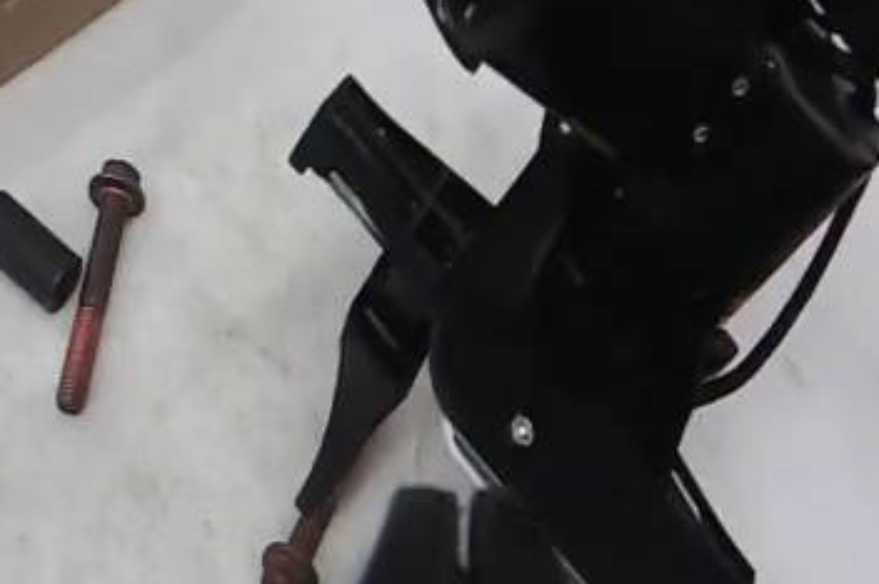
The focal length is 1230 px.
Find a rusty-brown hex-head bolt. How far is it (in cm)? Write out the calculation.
Location: (116, 185)
Opposite edges: (83, 408), (122, 164)
Span in pixels = √((122 − 83)² + (408 − 164)²) = 247 px
Actual span ≈ 7.6 cm
Distance = focal length × actual span ÷ span in pixels = 1230 × 7.6 ÷ 247 = 37.8 cm
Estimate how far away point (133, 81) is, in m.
0.413
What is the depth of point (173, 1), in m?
0.432
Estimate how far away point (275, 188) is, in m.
0.413
